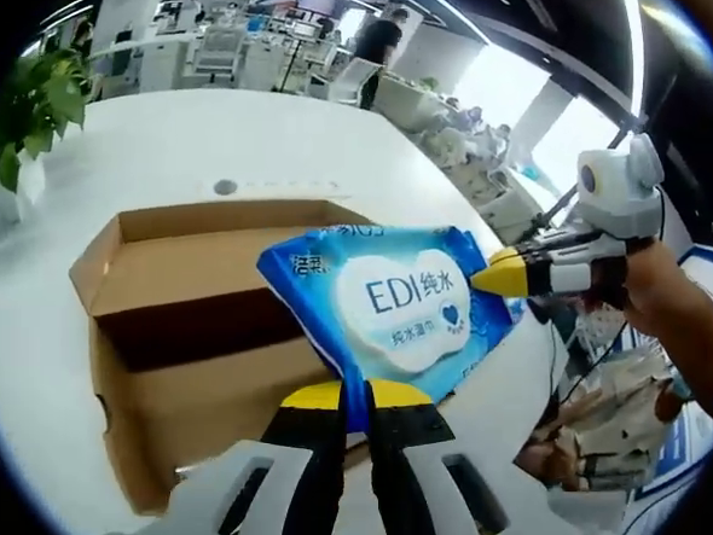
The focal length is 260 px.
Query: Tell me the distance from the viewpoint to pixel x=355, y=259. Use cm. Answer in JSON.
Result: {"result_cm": 14.1}
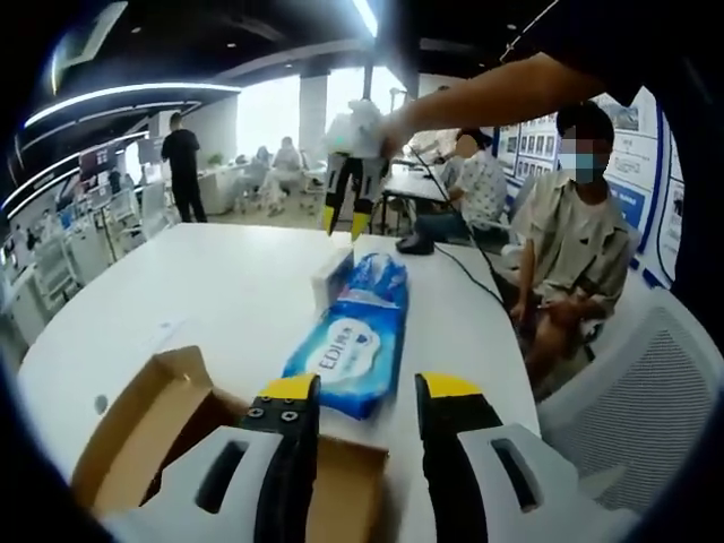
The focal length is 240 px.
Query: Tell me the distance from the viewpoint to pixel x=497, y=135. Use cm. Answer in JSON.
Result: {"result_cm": 321.8}
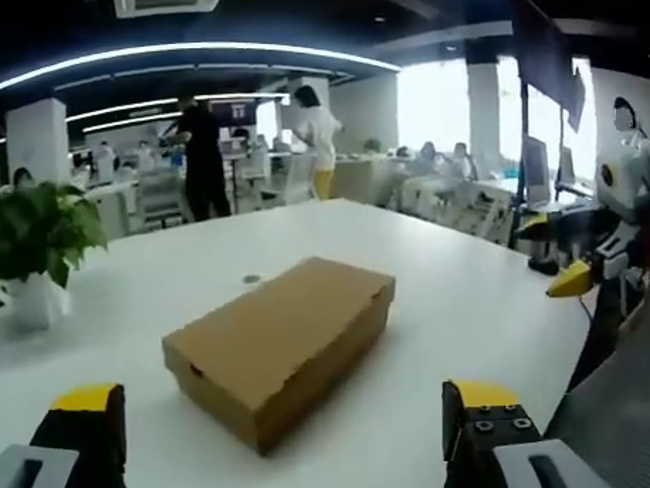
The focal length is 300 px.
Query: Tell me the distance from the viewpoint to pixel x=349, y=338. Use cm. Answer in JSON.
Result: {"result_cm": 34.8}
